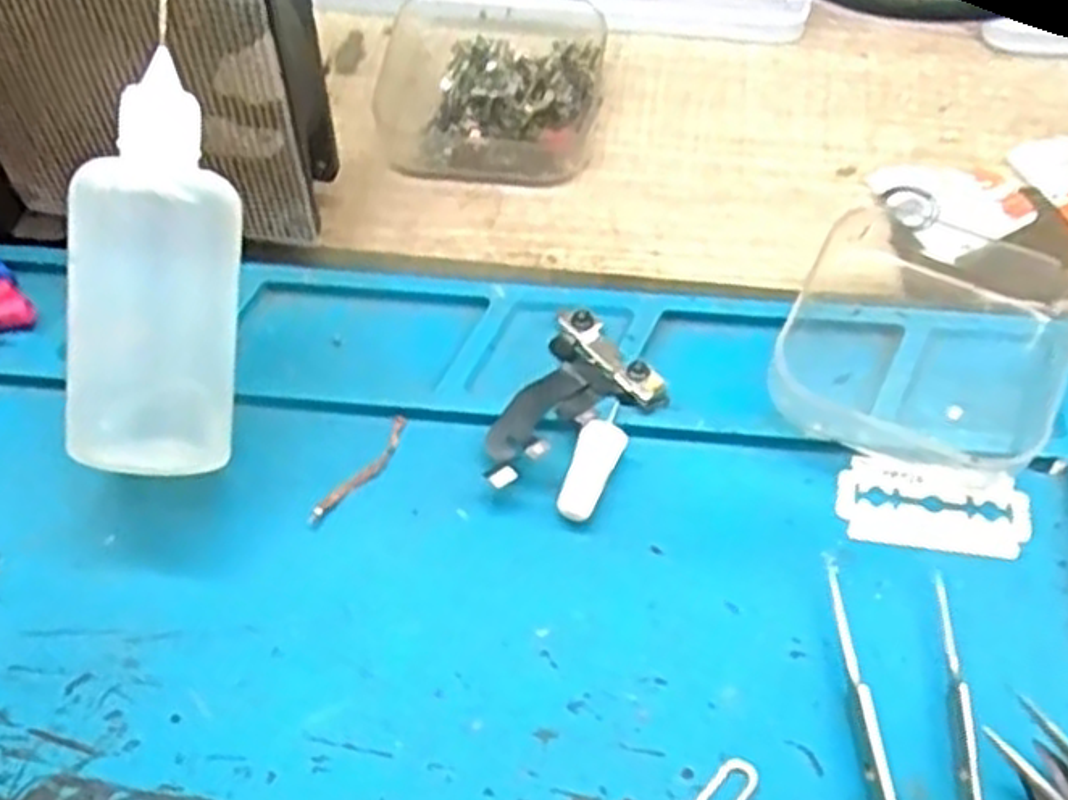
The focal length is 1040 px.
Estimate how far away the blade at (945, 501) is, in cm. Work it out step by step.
Opposite edges: (836, 493), (1032, 521)
True span ≈ 4.6 cm
Span in the image = √((1032 − 836)² + (521 − 493)²) = 198 px
Depth = focal length × true span ÷ span in the image = 1040 × 4.6 ÷ 198 = 24.2 cm
